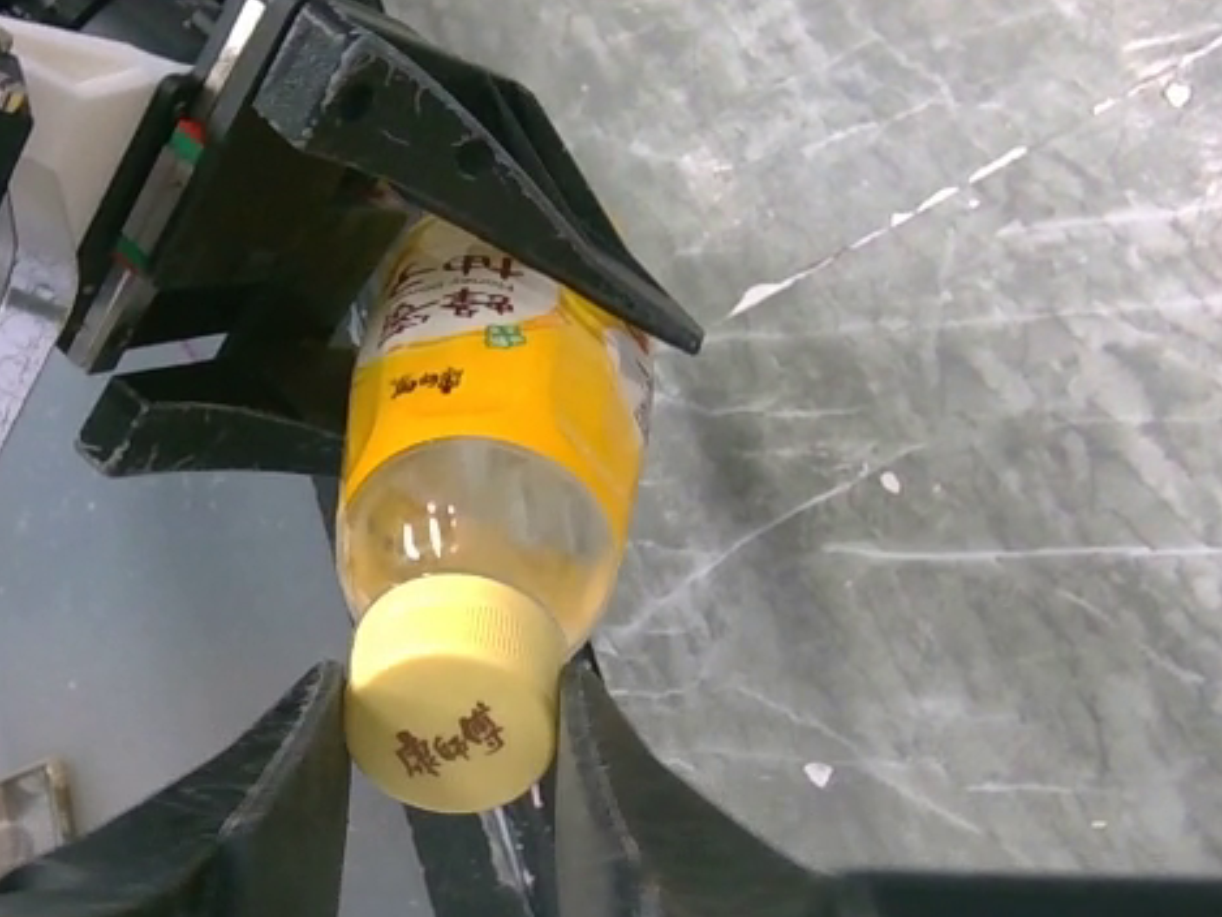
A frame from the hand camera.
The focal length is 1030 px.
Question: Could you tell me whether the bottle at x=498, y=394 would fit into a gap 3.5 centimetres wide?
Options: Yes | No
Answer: No

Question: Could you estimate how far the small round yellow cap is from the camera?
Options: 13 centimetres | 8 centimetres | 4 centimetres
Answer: 13 centimetres

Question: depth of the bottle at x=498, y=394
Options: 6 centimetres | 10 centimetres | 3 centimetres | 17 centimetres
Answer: 17 centimetres

